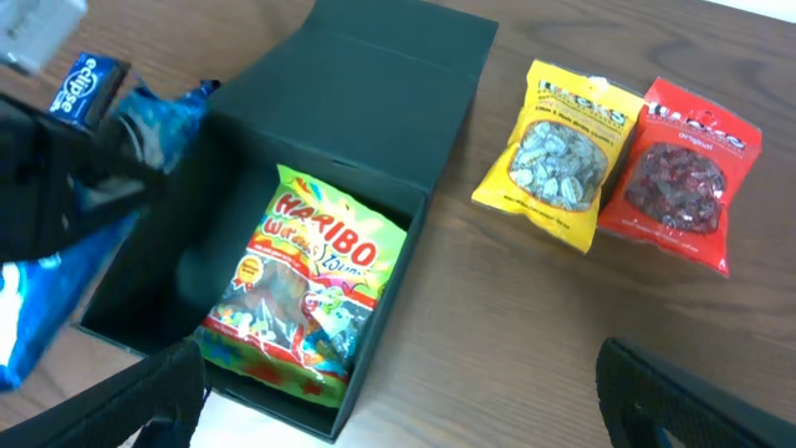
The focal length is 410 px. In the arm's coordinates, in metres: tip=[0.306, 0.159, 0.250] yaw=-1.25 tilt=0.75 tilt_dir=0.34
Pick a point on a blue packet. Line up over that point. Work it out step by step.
Blue packet: at (42, 285)
Spot straight below the gripper: (400, 360)
Error right in the picture ≈ -0.189 m
Error up in the picture ≈ 0.035 m
Picture right, in the arm's axes = (cos(yaw), sin(yaw)) = (cos(-1.25), sin(-1.25)) = (0.315, -0.949)
Picture up, in the arm's axes = (-sin(yaw), cos(yaw)) = (0.949, 0.315)
Move = error right × picture right + error up × picture up = -0.189 × (0.315, -0.949) + 0.035 × (0.949, 0.315) = (-0.026, 0.190) m
Goal = tip + move = (0.306, 0.159) + (-0.026, 0.190) = (0.280, 0.349) m
Length of the move = √((-0.026)² + 0.190²) = 0.192 m
Lined up before the move (within 0.02 m)? 0.192 ≥ 0.02, so no
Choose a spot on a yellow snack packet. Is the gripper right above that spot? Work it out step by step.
Yellow snack packet: at (542, 181)
Spot straight below the gripper: (400, 360)
Error right in the picture ≈ 0.126 m
Error up in the picture ≈ 0.151 m
Picture right, in the arm's axes = (cos(yaw), sin(yaw)) = (cos(-1.25), sin(-1.25)) = (0.315, -0.949)
Picture up, in the arm's axes = (-sin(yaw), cos(yaw)) = (0.949, 0.315)
Move = error right × picture right + error up × picture up = 0.126 × (0.315, -0.949) + 0.151 × (0.949, 0.315) = (0.183, -0.072) m
Goal = tip + move = (0.306, 0.159) + (0.183, -0.072) = (0.489, 0.087) m
Length of the move = √(0.183² + (-0.072)²) = 0.197 m
Lined up (within 0.02 m)? 0.197 ≥ 0.02, so no
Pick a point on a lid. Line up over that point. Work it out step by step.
Lid: at (357, 92)
Spot straight below the gripper: (400, 360)
Error right in the picture ≈ -0.040 m
Error up in the picture ≈ 0.231 m
Picture right, in the arm's axes = (cos(yaw), sin(yaw)) = (cos(-1.25), sin(-1.25)) = (0.315, -0.949)
Picture up, in the arm's axes = (-sin(yaw), cos(yaw)) = (0.949, 0.315)
Move = error right × picture right + error up × picture up = -0.040 × (0.315, -0.949) + 0.231 × (0.949, 0.315) = (0.207, 0.111) m
Goal = tip + move = (0.306, 0.159) + (0.207, 0.111) = (0.513, 0.270) m
Length of the move = √(0.207² + 0.111²) = 0.235 m
Lined up before the move (within 0.02 m)? 0.235 ≥ 0.02, so no
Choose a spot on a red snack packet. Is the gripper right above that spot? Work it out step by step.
Red snack packet: at (694, 151)
Spot straight below the gripper: (400, 360)
Error right in the picture ≈ 0.263 m
Error up in the picture ≈ 0.178 m
Picture right, in the arm's axes = (cos(yaw), sin(yaw)) = (cos(-1.25), sin(-1.25)) = (0.315, -0.949)
Picture up, in the arm's axes = (-sin(yaw), cos(yaw)) = (0.949, 0.315)
Move = error right × picture right + error up × picture up = 0.263 × (0.315, -0.949) + 0.178 × (0.949, 0.315) = (0.252, -0.194) m
Goal = tip + move = (0.306, 0.159) + (0.252, -0.194) = (0.558, -0.035) m
Length of the move = √(0.252² + (-0.194)²) = 0.318 m
Lined up (within 0.02 m)? 0.318 ≥ 0.02, so no
